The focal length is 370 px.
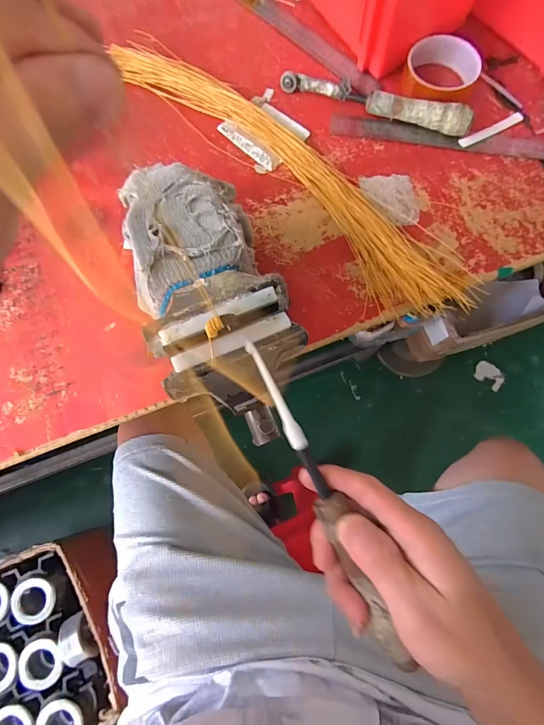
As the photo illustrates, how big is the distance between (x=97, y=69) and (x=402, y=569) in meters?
0.260

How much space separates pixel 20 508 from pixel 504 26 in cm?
143.0

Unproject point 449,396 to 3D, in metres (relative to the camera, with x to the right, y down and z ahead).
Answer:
(0.536, 0.102, 1.105)

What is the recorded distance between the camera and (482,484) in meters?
0.489

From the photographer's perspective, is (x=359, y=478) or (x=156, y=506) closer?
(x=359, y=478)

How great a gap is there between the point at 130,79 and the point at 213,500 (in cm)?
53.5

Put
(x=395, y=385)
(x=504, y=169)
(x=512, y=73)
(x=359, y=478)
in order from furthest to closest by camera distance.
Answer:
(x=395, y=385) → (x=512, y=73) → (x=504, y=169) → (x=359, y=478)

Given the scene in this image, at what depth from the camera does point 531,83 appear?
46.1cm

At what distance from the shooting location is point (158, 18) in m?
0.493

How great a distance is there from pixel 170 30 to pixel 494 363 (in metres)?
1.186

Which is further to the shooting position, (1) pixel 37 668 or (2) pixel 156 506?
(1) pixel 37 668

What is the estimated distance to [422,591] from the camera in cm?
19.7

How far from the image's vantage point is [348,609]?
0.227 metres

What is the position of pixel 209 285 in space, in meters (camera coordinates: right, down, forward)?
(-0.044, -0.054, 0.258)

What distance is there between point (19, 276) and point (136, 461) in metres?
0.257

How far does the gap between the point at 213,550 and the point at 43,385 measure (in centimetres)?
25.9

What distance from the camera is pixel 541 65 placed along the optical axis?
0.449 m

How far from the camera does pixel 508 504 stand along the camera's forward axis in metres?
0.457

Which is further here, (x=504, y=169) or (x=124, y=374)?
(x=504, y=169)

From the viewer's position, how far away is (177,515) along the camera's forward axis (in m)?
0.443

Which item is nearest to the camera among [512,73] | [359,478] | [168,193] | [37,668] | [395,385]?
[359,478]

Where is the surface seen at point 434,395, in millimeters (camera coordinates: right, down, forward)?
(484, 97, 1091)

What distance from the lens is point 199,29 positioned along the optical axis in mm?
488
